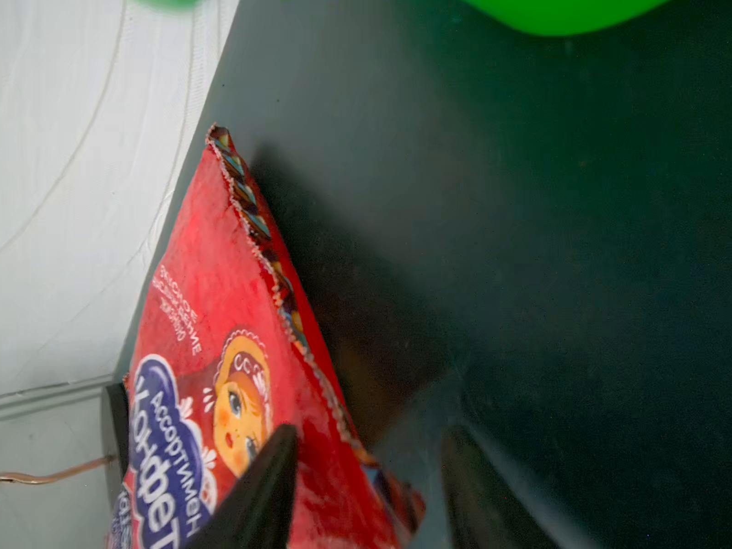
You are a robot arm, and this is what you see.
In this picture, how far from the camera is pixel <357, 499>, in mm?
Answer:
82 mm
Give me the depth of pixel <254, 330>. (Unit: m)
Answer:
0.125 m
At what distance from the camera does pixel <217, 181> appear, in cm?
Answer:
15.5 cm
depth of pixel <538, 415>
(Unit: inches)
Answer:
3.5 in
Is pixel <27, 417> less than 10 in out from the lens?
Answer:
No
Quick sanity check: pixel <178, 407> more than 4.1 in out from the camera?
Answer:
Yes
